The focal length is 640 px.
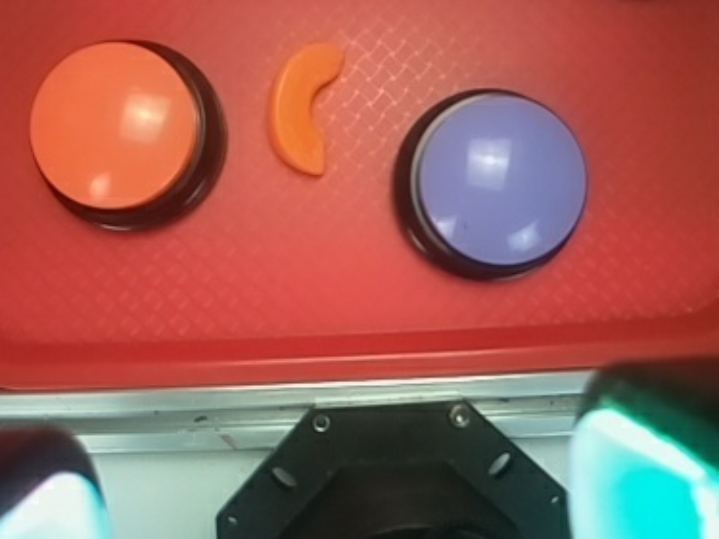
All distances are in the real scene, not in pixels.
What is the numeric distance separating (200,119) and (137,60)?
3.6 cm

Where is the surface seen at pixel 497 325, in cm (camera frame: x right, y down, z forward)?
(6.4, 2.6, 29.8)

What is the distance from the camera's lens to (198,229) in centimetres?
28.9

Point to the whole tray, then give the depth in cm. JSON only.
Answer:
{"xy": [336, 327], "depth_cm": 29.3}

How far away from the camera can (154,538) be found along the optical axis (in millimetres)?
290

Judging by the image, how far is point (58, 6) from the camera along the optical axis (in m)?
0.285

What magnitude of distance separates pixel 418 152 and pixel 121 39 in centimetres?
15.0

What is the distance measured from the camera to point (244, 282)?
0.953 ft

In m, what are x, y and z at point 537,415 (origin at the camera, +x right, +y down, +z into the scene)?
(0.083, 0.068, 0.298)

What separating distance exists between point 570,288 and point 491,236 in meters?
0.060

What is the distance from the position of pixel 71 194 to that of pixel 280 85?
102 millimetres

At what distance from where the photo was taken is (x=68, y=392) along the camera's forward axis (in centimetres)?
27.9

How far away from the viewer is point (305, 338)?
0.955 feet

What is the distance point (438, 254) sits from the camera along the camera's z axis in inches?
10.90

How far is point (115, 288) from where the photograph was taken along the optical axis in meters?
0.287
